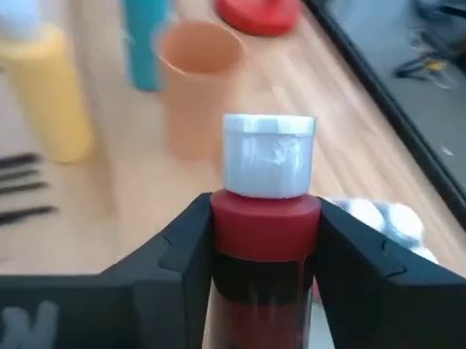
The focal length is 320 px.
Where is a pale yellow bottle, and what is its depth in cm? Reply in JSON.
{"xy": [30, 48], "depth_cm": 21.7}
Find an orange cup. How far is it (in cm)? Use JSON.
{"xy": [200, 49], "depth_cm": 28.9}
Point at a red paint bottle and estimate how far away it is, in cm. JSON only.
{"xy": [265, 209], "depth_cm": 8.5}
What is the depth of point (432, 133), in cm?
172.6
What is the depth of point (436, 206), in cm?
39.7
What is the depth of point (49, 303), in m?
0.033
